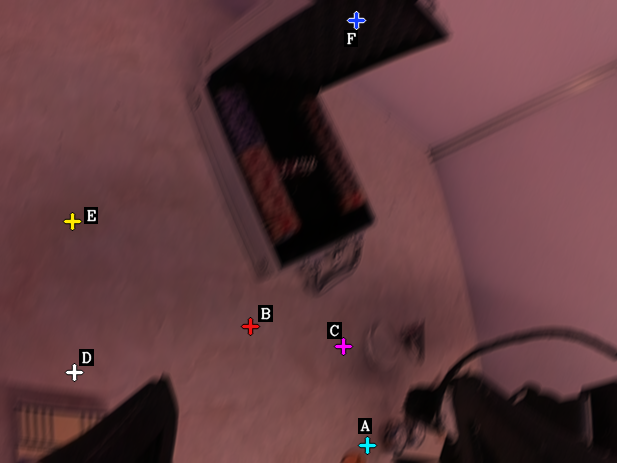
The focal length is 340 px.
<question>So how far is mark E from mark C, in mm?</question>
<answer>303</answer>
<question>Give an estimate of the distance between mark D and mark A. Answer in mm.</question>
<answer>323</answer>
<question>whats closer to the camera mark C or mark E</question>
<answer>mark E</answer>
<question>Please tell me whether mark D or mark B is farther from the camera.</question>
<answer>mark B</answer>
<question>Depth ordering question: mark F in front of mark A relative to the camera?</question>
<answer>Yes.</answer>
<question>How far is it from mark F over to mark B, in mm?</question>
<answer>308</answer>
